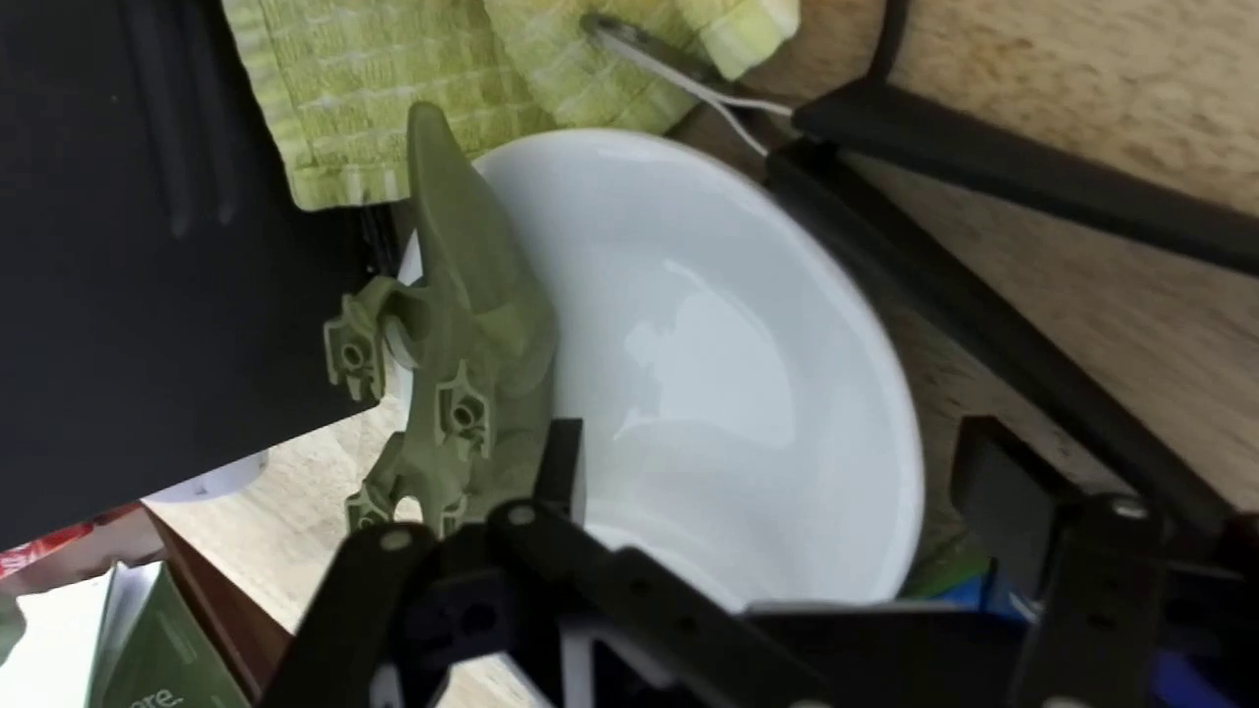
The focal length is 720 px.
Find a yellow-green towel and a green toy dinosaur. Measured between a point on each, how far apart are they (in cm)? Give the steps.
Yellow-green towel: at (347, 57), depth ≈ 17.1 cm
Green toy dinosaur: at (465, 323), depth ≈ 18.1 cm
Difference across the image ≈ 6.7 cm
Depth difference = 18.1 - 17.1 = 1.0 cm
Distance = sqrt(difference across the image^2 + depth difference^2) = sqrt(6.7^2 + 1.0^2) = 6.8 cm
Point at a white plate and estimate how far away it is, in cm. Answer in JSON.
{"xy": [732, 380], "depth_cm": 19.5}
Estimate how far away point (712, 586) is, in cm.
22.7
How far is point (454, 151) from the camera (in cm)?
16.9
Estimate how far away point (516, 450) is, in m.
0.200
